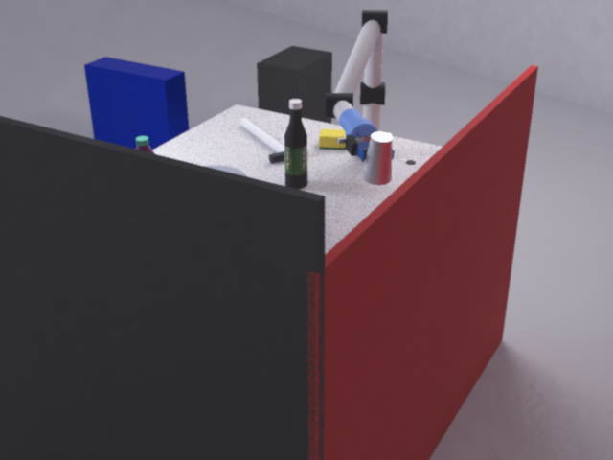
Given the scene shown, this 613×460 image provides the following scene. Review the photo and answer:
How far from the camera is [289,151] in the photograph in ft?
7.03

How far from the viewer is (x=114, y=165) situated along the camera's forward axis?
1426 millimetres

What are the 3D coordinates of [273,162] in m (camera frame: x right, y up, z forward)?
(-0.092, 0.187, 2.320)

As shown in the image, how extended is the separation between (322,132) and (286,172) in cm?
29.4

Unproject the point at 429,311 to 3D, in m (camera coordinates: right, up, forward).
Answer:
(0.274, -0.182, 1.864)

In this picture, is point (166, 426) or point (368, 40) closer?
point (166, 426)

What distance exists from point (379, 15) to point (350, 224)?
58.3 cm

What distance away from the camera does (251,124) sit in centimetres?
252.4

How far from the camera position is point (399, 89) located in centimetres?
470.2

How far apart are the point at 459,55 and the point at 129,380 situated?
149.52 inches

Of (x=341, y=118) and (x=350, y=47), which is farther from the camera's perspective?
(x=350, y=47)

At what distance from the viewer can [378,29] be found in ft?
7.20

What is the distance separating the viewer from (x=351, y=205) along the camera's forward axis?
210.3 centimetres

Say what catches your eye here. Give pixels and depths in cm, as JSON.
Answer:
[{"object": "sponge", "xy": [330, 139], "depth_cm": 240.0}, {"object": "cup", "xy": [378, 159], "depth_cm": 182.7}]

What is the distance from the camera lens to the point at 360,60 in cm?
211.9

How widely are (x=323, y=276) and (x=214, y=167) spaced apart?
1.02 meters

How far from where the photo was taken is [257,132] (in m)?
2.48
